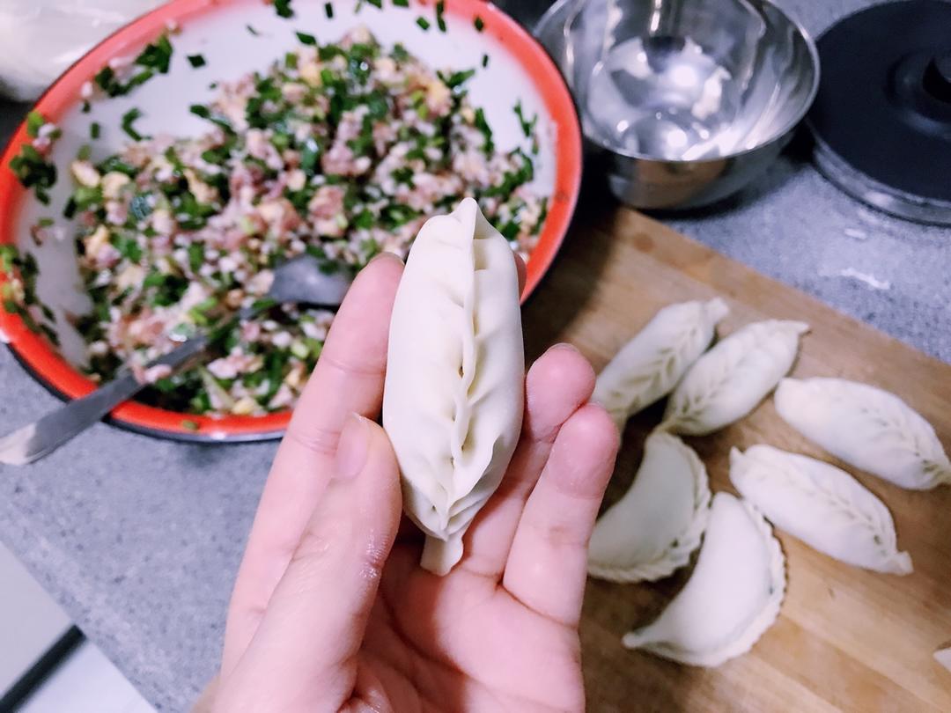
The breadth of the half-moon dumpling @ (454, 376) is about 1.2 inches.
A ruler laid along the half-moon dumpling @ (454, 376) would read about 3.1 inches.
Along the camera's viewing axis, the half-moon dumpling @ (454, 376) is 8.8 inches out.
